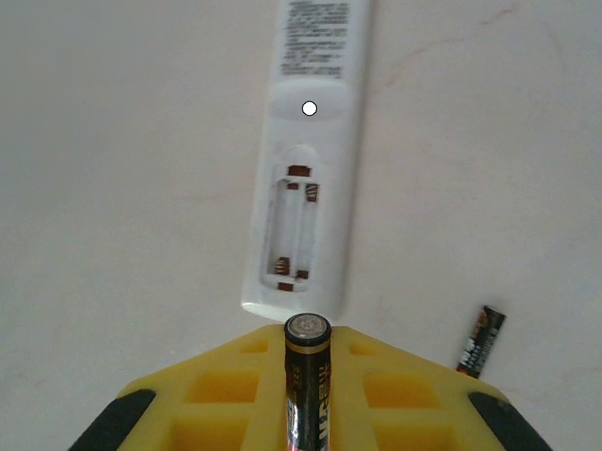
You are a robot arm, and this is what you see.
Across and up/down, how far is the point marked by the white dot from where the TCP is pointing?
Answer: 0.000 m left, 0.023 m up
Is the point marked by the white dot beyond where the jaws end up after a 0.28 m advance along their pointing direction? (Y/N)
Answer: N
